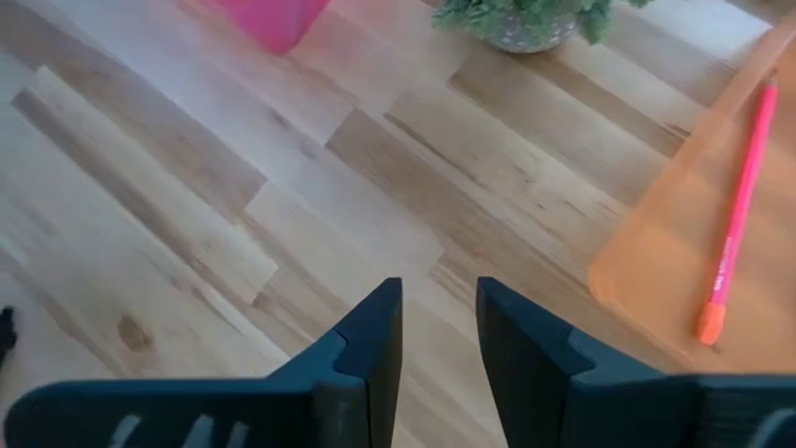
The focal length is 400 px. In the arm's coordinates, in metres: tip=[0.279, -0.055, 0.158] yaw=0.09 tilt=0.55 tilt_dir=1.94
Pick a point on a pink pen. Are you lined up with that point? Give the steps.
Pink pen: at (712, 319)
Where the gripper would land: (463, 292)
Gap right in the image ≈ 0.152 m
Gap up in the image ≈ -0.016 m
Image right, in the arm's axes = (cos(yaw), sin(yaw)) = (cos(0.09), sin(0.09)) = (0.996, 0.090)
Image up, in the arm's axes = (-sin(yaw), cos(yaw)) = (-0.090, 0.996)
Move = gap right × image right + gap up × image up = 0.152 × (0.996, 0.090) + (-0.016) × (-0.090, 0.996) = (0.153, -0.002) m
New position = tip + move = (0.279, -0.055) + (0.153, -0.002) = (0.432, -0.057) m
Distance to move = √(0.153² + (-0.002)²) = 0.153 m
Lined up (within 0.02 m)? 0.153 ≥ 0.02, so no
